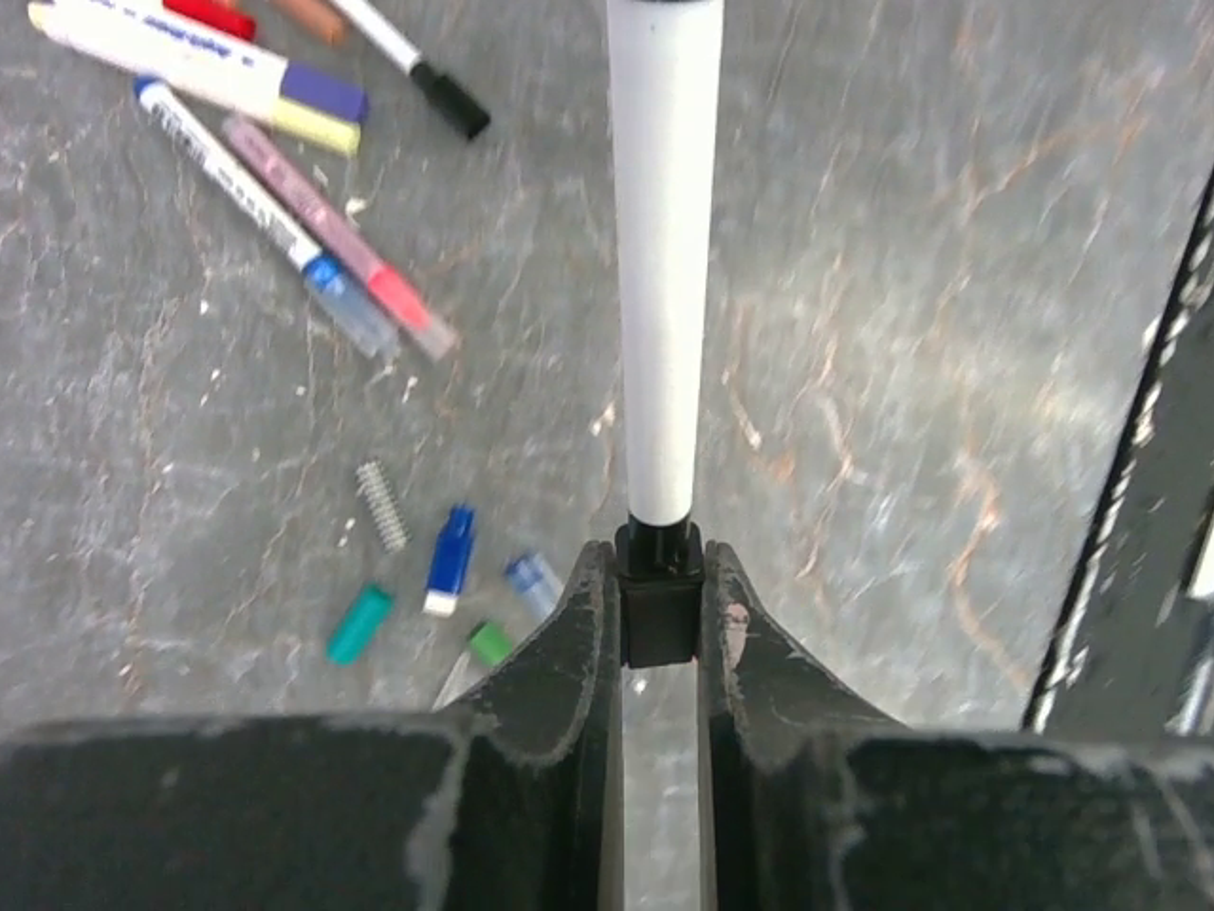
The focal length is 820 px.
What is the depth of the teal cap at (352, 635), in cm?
31.1
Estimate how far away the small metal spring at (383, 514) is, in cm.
32.3
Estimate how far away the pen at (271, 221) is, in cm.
30.0
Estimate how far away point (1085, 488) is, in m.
0.35
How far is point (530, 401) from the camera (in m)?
0.33
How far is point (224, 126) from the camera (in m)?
0.31
